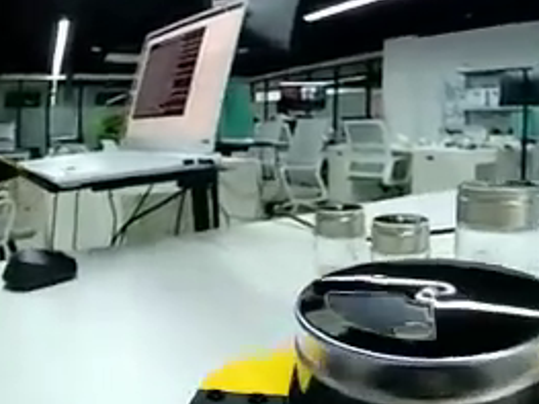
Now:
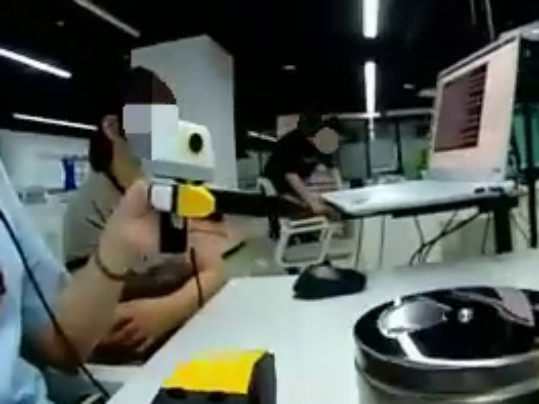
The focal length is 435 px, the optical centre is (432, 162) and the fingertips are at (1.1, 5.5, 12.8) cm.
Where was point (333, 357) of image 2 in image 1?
[63, 360]
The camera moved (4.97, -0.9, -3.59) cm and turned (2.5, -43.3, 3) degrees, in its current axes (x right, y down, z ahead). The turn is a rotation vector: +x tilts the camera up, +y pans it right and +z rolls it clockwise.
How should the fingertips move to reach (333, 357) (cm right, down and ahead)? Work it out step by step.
Match in image 1: (63, 360)
Lens distortion: too large to triangulate
Depth by eye ≈ 34.9 cm
Right of the camera ≈ -8.8 cm
Down from the camera ≈ 17.2 cm
Offset = (right, down, depth) - fingertips = (-8.8, 17.2, 34.9) - (1.1, 5.5, 12.8) = (-9.9, 11.7, 22.1) cm
Is that point where the fingertips would close? no
